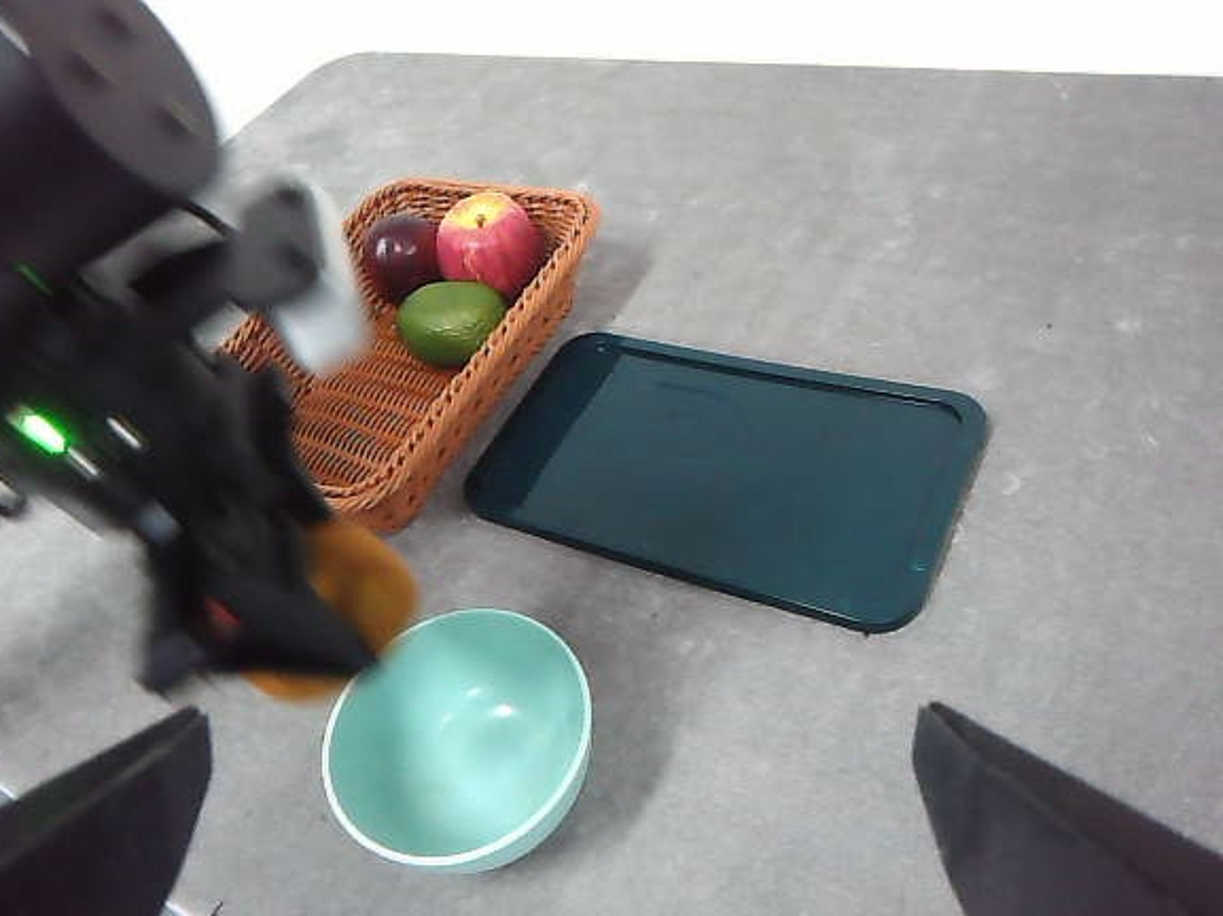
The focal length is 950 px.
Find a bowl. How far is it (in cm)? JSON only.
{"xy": [458, 732], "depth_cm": 46.4}
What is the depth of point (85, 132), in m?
0.21
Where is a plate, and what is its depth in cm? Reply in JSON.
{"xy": [725, 480], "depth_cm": 53.5}
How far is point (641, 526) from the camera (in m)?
0.53
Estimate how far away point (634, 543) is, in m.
0.52
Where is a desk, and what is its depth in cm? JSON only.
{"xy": [1054, 255], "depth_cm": 59.6}
